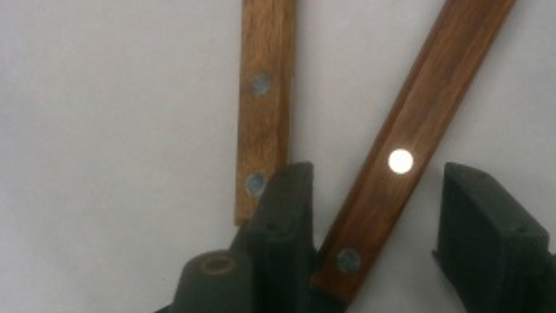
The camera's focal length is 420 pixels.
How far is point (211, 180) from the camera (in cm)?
12.4
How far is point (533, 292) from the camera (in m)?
0.069
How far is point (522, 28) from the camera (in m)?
0.114
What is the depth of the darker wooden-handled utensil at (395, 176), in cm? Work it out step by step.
True span ≈ 1.3 cm
Edge pixels: (366, 162), (414, 186)
Apparent span = √((414 − 366)² + (186 − 162)²) = 54 px
Depth = focal length × true span / apparent span = 420 × 1.3 / 54 = 10.1 cm
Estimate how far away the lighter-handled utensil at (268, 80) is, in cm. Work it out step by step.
True span ≈ 1.4 cm
Edge pixels: (241, 79), (291, 81)
Apparent span = √((291 − 241)² + (81 − 79)²) = 50 px
Depth = focal length × true span / apparent span = 420 × 1.4 / 50 = 11.8 cm
